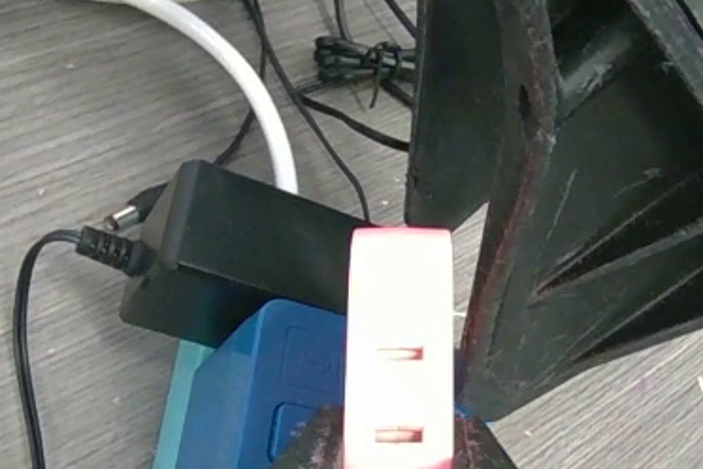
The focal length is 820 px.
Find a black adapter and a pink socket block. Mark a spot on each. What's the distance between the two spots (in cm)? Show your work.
Black adapter: pixel (251, 245), depth ~ 20.9 cm
Pink socket block: pixel (400, 264), depth ~ 13.0 cm
Offset in the image plane ~ 4.1 cm
Depth offset = 20.9 - 13.0 = 7.9 cm
Straight-line distance = sqrt(offset in the image plane**2 + depth offset**2) = sqrt(4.1**2 + 7.9**2) = 8.9 cm
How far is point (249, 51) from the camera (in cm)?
29.5
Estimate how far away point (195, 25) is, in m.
0.267
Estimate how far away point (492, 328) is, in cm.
16.8
